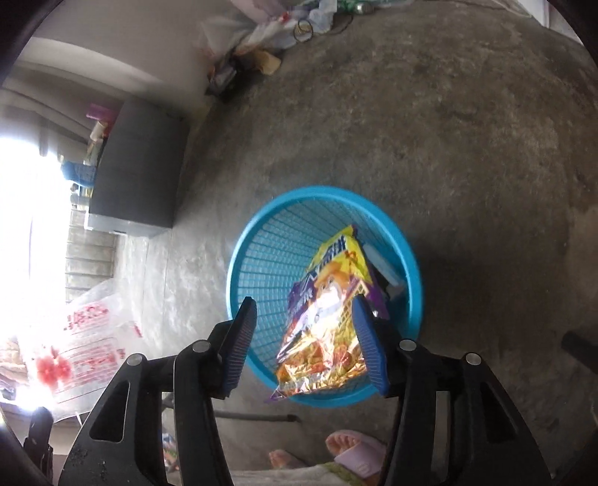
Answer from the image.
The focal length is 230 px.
Find out if pixel (x=371, y=64) is farther than 1000 mm from the camera
True or false?

False.

How much greater is the camera distance to pixel (x=148, y=293) than to pixel (x=342, y=280)? (in millimetres) Just the number.

745

For this image, determine the depth of pixel (x=152, y=353). (in millimetres) Just the number.

940

Tell me the distance between the camera and pixel (x=333, y=191). (in millimetres) Just the number.

233

I'd like the distance from the camera to pixel (x=466, y=138). (in millimetres) Just the number.

330

Please tell me the depth of pixel (x=276, y=381) as seen from the camera. (in millimetres) Just the number.

248

